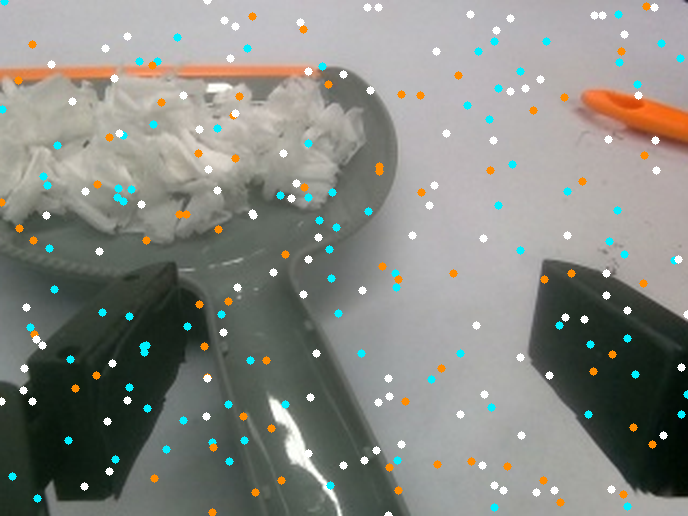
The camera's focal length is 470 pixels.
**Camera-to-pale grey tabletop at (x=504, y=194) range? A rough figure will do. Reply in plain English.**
Its depth is about 238 mm.

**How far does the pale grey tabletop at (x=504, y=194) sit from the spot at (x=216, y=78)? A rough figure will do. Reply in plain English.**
Around 159 mm.

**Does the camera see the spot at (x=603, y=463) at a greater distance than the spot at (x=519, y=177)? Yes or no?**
no

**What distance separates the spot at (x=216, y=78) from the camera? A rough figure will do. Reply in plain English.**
Somewhere near 239 mm.

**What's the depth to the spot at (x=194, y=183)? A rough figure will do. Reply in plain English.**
It's 166 mm away.

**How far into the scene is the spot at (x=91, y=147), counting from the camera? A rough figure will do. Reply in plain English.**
Its depth is about 161 mm.

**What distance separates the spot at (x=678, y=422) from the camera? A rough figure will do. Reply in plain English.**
68 mm or so.

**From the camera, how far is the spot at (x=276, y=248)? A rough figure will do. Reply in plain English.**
Roughly 176 mm from the viewpoint.

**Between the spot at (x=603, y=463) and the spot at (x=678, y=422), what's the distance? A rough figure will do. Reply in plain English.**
It's about 110 mm.

